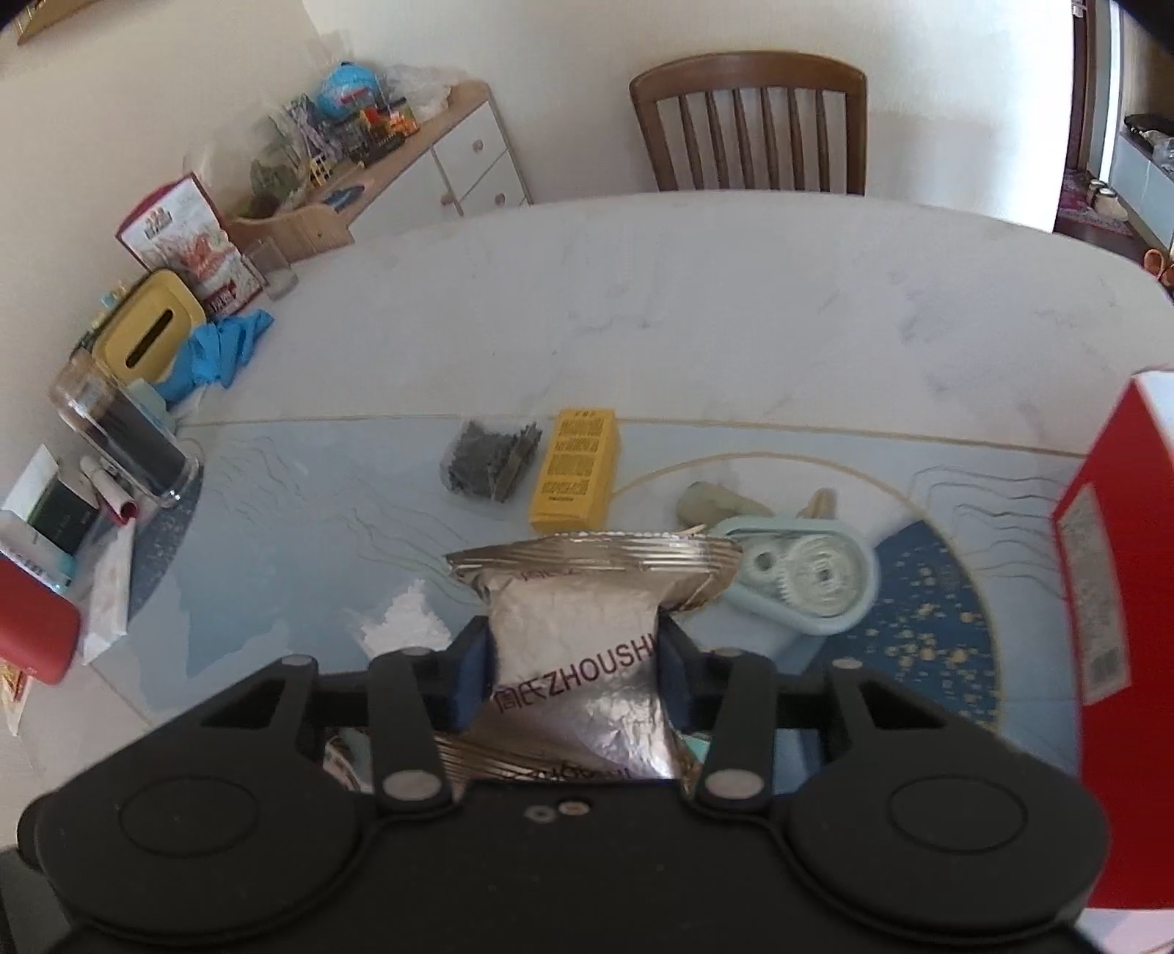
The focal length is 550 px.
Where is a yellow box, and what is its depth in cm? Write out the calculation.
Location: (577, 470)
Edges: (542, 465), (612, 478)
Apparent span = sqrt((612 - 542)^2 + (478 - 465)^2) = 71 px
Physical span ≈ 3.8 cm
Depth = focal length * physical span / apparent span = 550 * 3.8 / 71 = 29.4 cm
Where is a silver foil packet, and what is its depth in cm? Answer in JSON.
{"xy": [580, 654], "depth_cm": 12.8}
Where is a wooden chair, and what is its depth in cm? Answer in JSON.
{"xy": [749, 122], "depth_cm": 85.4}
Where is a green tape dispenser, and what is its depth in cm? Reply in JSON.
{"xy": [804, 580], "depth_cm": 22.6}
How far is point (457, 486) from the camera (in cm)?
32.3
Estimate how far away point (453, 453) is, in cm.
32.8
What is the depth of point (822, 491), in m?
0.271
